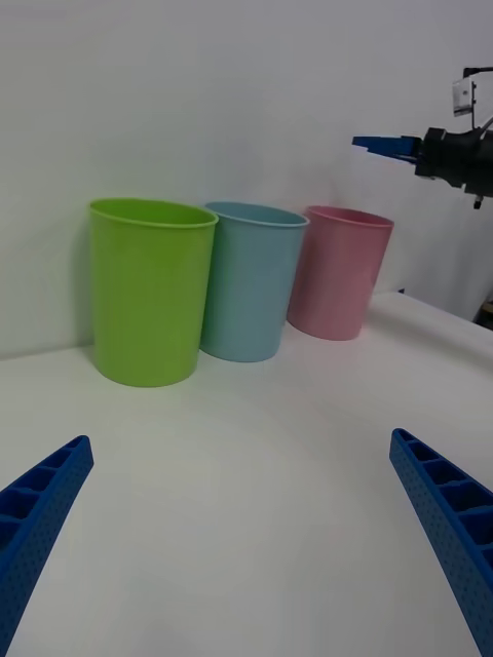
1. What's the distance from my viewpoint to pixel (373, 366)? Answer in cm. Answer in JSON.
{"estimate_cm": 64.4}
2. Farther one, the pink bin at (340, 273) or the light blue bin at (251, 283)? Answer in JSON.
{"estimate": "pink bin"}
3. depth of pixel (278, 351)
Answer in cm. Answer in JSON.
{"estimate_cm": 65.2}
